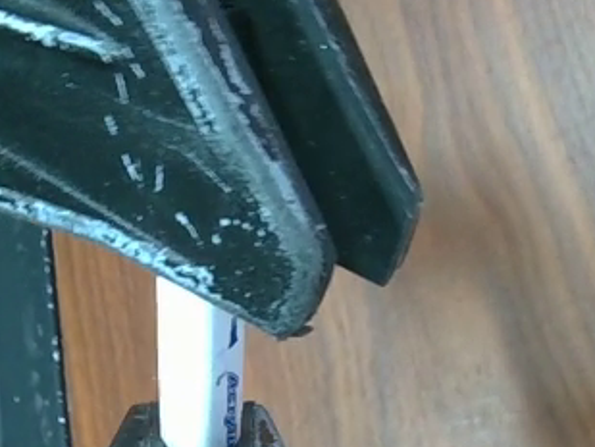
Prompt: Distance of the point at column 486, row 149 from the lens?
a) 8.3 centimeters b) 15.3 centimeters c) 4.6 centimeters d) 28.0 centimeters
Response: d) 28.0 centimeters

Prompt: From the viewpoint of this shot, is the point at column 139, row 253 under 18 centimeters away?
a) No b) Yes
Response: b) Yes

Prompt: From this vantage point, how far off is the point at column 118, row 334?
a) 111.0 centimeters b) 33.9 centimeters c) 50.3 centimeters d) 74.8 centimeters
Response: b) 33.9 centimeters

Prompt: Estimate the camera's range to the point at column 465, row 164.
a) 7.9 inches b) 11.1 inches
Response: b) 11.1 inches

